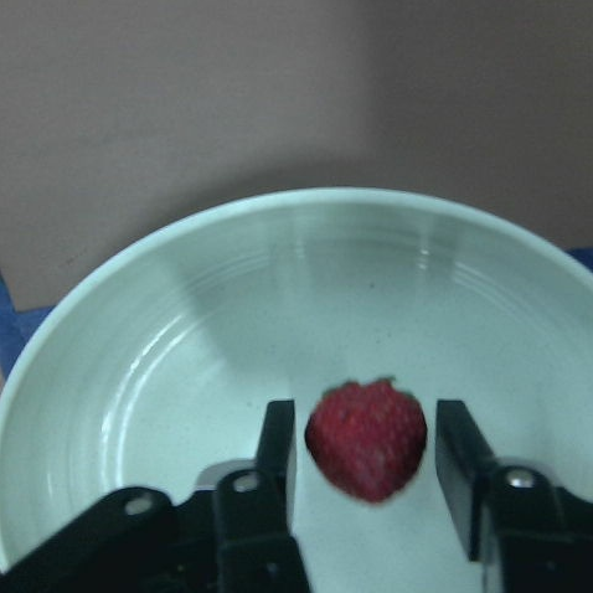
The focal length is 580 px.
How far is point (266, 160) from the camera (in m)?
0.156
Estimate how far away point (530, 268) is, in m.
0.147
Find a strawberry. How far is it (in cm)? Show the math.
Location: (366, 438)
Edge pixels: (320, 400), (415, 473)
Apparent size = sqrt((415 - 320)**2 + (473 - 400)**2) = 120 px
Real size ~ 3.0 cm
Distance = focal length * real size / apparent size = 580 * 3.0 / 120 = 14.5 cm
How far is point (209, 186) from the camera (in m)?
0.158
